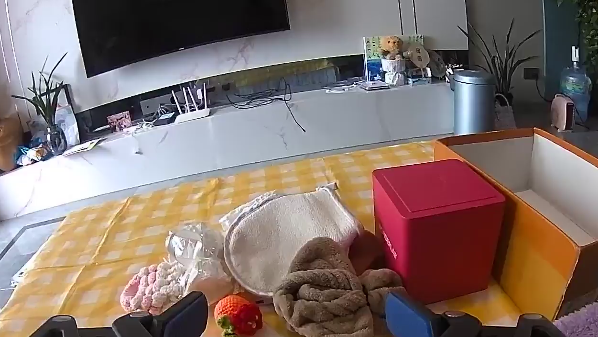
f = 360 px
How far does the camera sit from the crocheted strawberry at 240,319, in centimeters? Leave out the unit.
34.9

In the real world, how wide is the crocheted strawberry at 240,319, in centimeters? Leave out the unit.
4.6

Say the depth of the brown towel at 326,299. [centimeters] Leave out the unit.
33.3

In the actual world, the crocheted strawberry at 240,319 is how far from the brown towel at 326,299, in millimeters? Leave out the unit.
90

